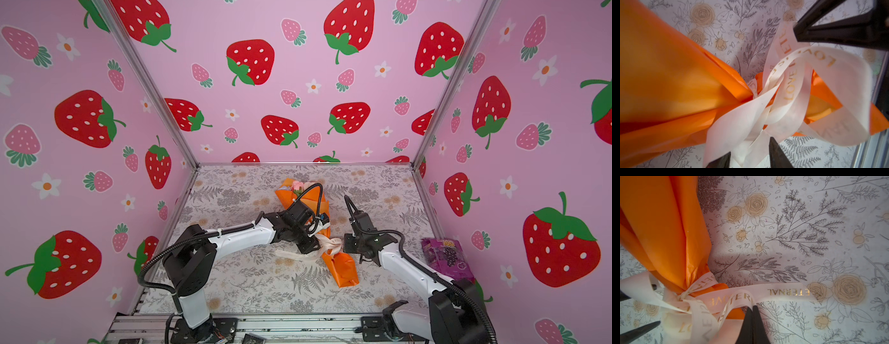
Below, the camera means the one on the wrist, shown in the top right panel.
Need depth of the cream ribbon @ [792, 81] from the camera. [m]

~0.094m

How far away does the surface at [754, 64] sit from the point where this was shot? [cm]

~16.6cm

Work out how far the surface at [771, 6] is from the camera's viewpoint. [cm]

~18.1cm

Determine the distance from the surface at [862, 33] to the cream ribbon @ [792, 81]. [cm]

~6.8cm

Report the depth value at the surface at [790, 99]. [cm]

~8.9cm

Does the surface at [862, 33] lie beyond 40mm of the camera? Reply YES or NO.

YES

